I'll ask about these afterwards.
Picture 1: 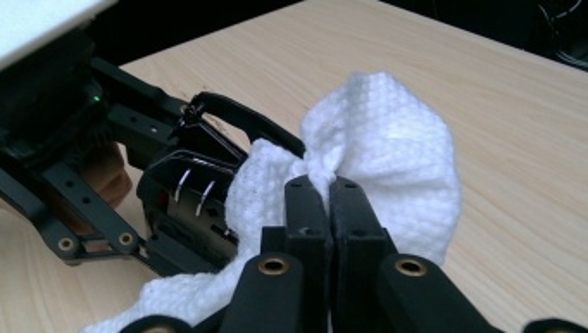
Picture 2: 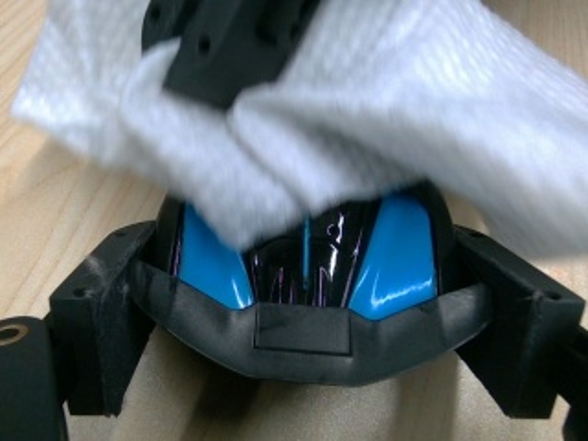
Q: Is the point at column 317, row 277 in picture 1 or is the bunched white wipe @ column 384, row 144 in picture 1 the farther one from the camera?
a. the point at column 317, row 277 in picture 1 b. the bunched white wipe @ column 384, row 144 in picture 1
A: b. the bunched white wipe @ column 384, row 144 in picture 1
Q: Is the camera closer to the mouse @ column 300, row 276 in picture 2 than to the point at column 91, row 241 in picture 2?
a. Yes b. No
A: a. Yes
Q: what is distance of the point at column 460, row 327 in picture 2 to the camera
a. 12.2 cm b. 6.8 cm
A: b. 6.8 cm
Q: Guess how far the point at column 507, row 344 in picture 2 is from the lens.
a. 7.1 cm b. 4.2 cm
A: a. 7.1 cm
